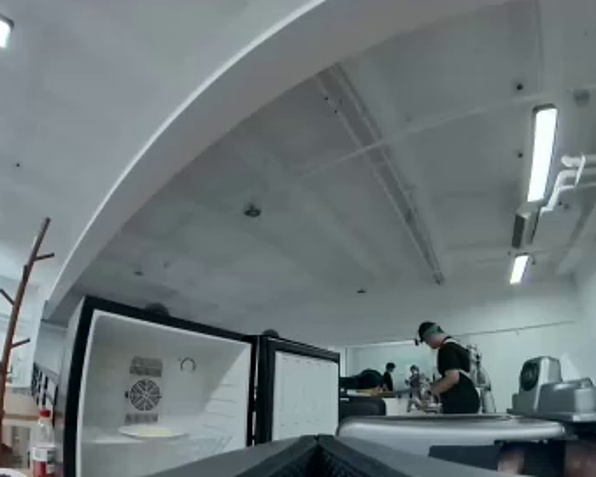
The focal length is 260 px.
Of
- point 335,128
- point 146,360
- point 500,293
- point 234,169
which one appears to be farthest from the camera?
point 500,293

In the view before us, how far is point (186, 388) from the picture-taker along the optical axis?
62.1 cm

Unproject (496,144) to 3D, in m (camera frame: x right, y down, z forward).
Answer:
(2.076, -1.118, 2.476)

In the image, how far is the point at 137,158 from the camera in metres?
1.30

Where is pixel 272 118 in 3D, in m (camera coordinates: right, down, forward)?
(-0.247, -1.182, 2.610)

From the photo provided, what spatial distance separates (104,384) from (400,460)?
687 mm

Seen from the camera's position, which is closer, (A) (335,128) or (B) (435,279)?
(A) (335,128)

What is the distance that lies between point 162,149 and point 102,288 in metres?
5.26

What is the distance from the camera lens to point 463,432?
0.230 feet

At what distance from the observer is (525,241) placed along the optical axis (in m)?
2.88

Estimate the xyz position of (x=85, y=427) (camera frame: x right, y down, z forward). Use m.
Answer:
(-0.482, 0.376, 0.391)

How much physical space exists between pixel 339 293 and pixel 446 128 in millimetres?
4198

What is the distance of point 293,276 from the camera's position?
5134 millimetres

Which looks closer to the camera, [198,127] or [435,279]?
[198,127]

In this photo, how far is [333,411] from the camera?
2.396 feet

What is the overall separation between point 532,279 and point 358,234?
399.1cm

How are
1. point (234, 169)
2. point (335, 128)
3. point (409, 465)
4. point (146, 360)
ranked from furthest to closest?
1. point (234, 169)
2. point (335, 128)
3. point (146, 360)
4. point (409, 465)

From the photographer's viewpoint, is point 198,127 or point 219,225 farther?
point 219,225

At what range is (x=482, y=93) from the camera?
2.02m

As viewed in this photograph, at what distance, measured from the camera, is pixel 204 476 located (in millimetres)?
58

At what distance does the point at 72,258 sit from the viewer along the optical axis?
2.16 m

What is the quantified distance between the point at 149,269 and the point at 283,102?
3803mm

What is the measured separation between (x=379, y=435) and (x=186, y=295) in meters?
5.76
